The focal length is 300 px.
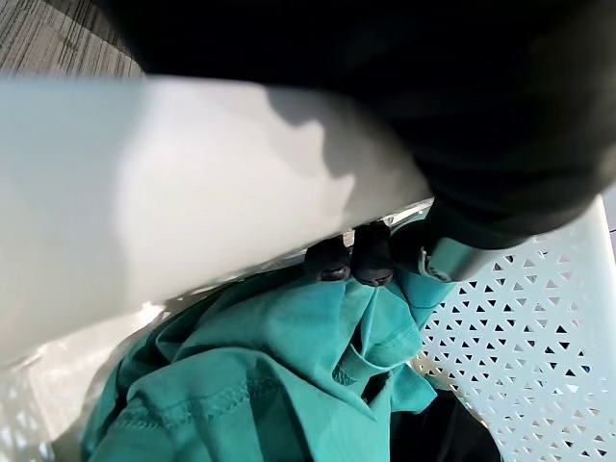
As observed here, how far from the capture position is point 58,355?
14.2cm

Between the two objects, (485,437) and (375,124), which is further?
(485,437)

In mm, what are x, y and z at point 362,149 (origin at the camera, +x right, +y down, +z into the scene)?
(11, -23, 68)

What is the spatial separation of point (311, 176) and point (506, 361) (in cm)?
23.2

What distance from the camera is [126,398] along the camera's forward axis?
138 mm

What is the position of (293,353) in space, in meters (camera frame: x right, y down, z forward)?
(-0.008, 0.042, 0.122)

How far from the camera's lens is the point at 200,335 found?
0.445 feet

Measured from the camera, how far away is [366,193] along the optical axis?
75 mm

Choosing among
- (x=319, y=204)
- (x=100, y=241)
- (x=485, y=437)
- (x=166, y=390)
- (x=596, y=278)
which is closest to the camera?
(x=100, y=241)

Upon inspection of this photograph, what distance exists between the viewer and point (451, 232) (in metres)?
0.086

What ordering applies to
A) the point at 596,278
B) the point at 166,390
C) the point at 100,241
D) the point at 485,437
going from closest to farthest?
the point at 100,241 → the point at 166,390 → the point at 596,278 → the point at 485,437

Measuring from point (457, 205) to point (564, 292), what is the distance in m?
0.164

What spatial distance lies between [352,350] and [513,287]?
0.131m

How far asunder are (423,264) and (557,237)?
0.409 ft

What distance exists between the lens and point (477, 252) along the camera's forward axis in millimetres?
89

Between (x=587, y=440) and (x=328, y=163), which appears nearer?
(x=328, y=163)

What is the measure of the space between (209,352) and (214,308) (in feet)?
0.088

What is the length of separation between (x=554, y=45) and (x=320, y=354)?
115 mm

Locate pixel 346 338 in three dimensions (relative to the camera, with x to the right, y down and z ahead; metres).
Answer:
(0.015, 0.041, 0.140)

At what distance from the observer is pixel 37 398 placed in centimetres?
13.9

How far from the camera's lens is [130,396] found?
0.125 m

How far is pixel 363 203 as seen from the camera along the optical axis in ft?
0.251

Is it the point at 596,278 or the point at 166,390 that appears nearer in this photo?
the point at 166,390
